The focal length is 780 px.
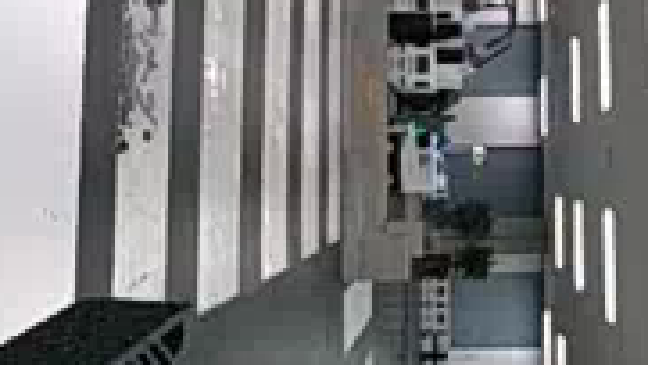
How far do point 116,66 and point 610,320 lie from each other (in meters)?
7.163

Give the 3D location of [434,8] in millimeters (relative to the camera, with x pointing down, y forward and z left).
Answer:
(-2218, 9742, -1412)

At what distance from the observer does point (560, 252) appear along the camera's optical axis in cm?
1241.2

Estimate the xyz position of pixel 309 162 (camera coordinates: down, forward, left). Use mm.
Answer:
(-137, 5271, 77)

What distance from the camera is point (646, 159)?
21.722 ft

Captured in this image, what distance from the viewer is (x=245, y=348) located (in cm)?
391.7

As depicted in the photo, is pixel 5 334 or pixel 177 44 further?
pixel 177 44

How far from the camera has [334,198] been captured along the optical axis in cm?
624.2

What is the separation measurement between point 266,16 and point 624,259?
5065 mm

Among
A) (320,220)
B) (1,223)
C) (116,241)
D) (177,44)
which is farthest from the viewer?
(320,220)

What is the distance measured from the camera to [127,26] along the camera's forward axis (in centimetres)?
252.3

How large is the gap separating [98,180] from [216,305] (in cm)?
120.8

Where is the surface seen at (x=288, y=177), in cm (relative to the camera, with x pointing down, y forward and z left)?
(-3.9, 466.1, 18.9)

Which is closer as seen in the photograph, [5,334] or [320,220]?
[5,334]

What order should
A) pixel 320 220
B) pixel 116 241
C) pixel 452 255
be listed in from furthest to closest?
pixel 452 255 → pixel 320 220 → pixel 116 241

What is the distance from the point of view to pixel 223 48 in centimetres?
344.8

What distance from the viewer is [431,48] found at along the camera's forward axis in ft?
30.414

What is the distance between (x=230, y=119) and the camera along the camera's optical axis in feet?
11.797

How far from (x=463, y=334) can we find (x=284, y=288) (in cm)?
1052.4

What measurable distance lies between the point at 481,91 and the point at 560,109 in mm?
2435

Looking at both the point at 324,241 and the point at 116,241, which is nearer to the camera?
the point at 116,241

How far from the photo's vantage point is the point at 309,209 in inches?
208.75

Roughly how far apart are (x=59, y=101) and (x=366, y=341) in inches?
310.46
